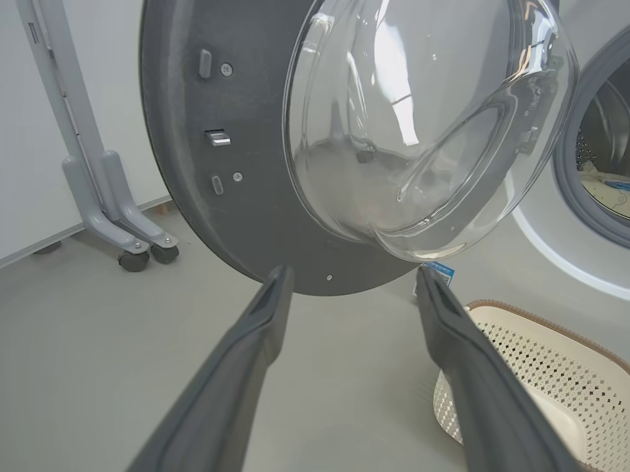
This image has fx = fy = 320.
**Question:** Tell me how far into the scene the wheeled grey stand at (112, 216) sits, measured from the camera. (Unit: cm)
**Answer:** 82.9

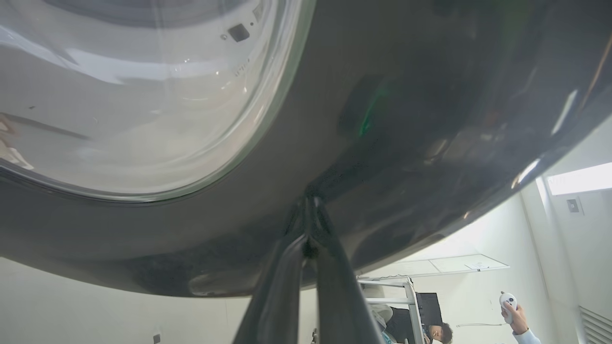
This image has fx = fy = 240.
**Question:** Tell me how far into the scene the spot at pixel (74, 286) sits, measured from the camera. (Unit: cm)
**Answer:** 43.2

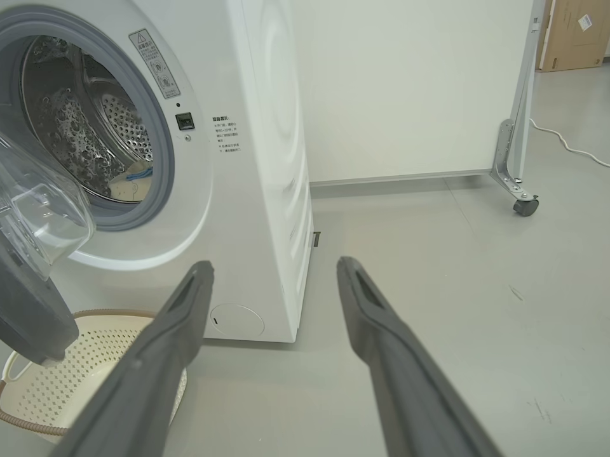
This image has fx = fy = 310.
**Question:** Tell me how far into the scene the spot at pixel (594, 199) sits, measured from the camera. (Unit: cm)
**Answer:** 99.7

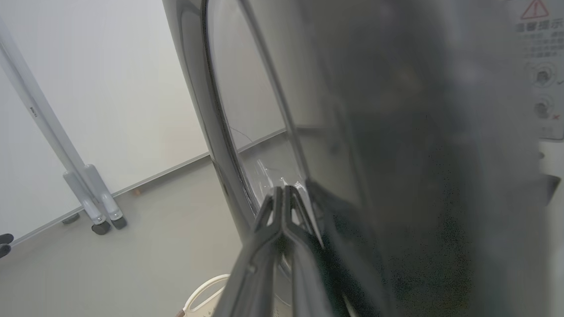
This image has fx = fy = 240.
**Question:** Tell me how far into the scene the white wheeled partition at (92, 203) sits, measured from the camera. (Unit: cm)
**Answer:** 104.8

